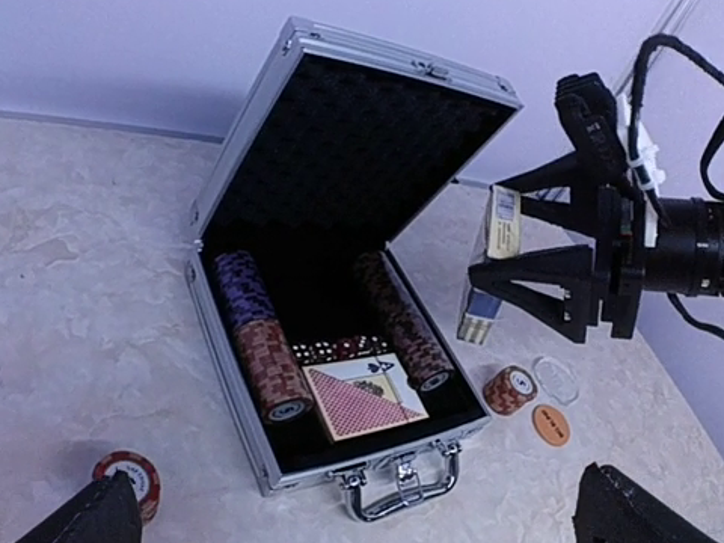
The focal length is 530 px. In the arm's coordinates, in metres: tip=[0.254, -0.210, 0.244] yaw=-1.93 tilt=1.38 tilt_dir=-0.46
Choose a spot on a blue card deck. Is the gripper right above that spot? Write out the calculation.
Blue card deck: pixel (480, 319)
Where the gripper would land: below the picture
Gap right in the picture ≈ 0.140 m
Gap up in the picture ≈ 0.188 m
Picture right, in the arm's axes = (cos(yaw), sin(yaw)) = (cos(-1.93), sin(-1.93)) = (-0.352, -0.936)
Picture up, in the arm's axes = (-sin(yaw), cos(yaw)) = (0.936, -0.352)
Move = gap right × picture right + gap up × picture up = 0.140 × (-0.352, -0.936) + 0.188 × (0.936, -0.352) = (0.127, -0.197) m
Target = tip + move = (0.254, -0.210) + (0.127, -0.197) = (0.381, -0.407) m
Distance to move = √(0.127² + (-0.197)²) = 0.234 m
Lined up (within 0.02 m)? 0.234 ≥ 0.02, so no
